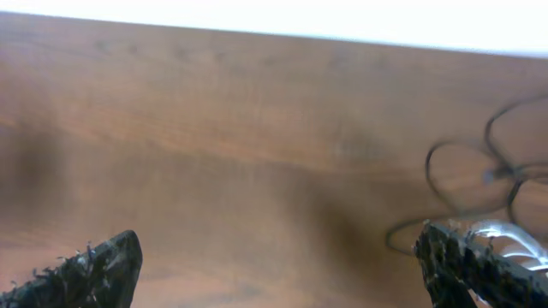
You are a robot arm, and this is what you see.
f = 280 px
farther from viewpoint point (395, 96) vs point (166, 222) = Point (395, 96)
point (114, 129) distance from lens = 477 mm
which farther point (485, 246) vs point (118, 25) = Point (118, 25)
sensor-to-point (474, 73) distance = 548 mm
